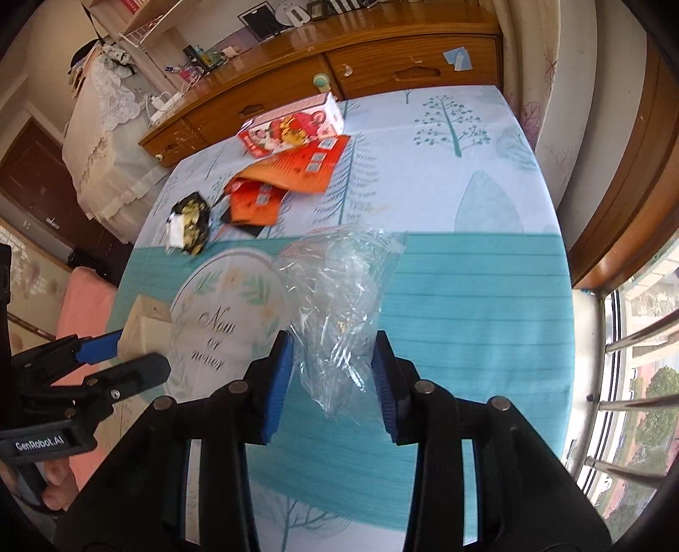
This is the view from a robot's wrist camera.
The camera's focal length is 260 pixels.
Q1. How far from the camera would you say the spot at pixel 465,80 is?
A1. 345 mm, roughly.

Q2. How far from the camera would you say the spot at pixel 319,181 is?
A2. 237 mm, roughly.

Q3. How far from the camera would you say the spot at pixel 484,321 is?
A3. 150 mm, roughly.

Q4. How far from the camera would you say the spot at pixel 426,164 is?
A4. 224 mm, roughly.

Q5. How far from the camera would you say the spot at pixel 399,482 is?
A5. 123 mm, roughly.

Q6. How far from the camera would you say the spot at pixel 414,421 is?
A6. 69 mm, roughly.

